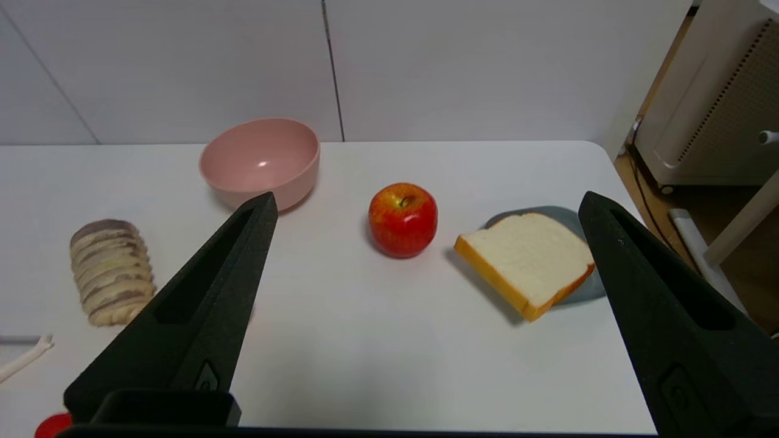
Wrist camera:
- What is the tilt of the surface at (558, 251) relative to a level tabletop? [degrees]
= 11
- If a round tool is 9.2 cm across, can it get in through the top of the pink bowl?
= Yes
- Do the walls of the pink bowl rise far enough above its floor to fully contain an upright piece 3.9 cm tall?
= Yes
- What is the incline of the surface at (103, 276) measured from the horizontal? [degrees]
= 13
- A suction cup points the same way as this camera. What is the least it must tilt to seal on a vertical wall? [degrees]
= 47
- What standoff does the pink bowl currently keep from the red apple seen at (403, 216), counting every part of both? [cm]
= 9.9
